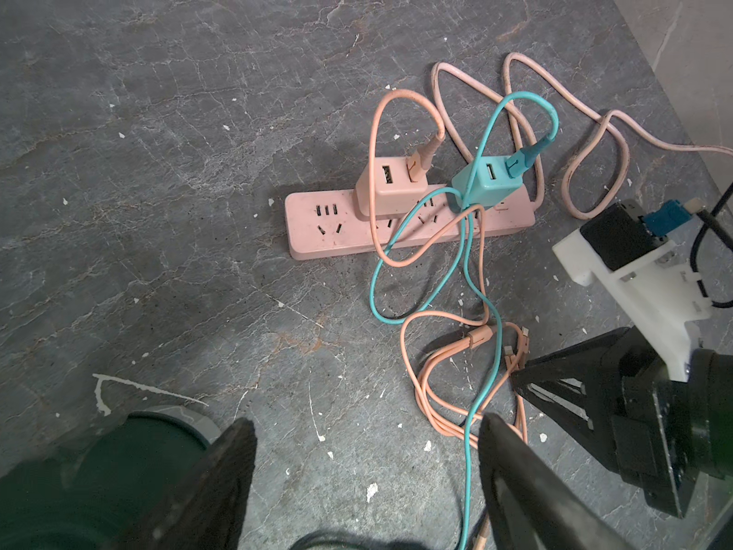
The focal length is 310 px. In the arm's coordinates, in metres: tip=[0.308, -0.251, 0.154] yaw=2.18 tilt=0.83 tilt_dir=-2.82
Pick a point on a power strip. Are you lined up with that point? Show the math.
Power strip: pixel (322, 223)
Going straight down, the gripper lands at: (309, 398)
Offset right in the image ≈ 0.000 m
Offset up in the image ≈ 0.116 m
Image right, in the arm's axes = (cos(yaw), sin(yaw)) = (cos(2.18), sin(2.18)) = (-0.572, 0.820)
Image up, in the arm's axes = (-sin(yaw), cos(yaw)) = (-0.820, -0.572)
Move = offset right · image right + offset up · image up = 0.000 · (-0.572, 0.820) + 0.116 · (-0.820, -0.572) = (-0.095, -0.066) m
Target = tip + move = (0.308, -0.251) + (-0.095, -0.066) = (0.213, -0.317) m
Distance to move = √((-0.095)² + (-0.066)²) = 0.116 m
Lined up (within 0.02 m)? 0.116 ≥ 0.02, so no
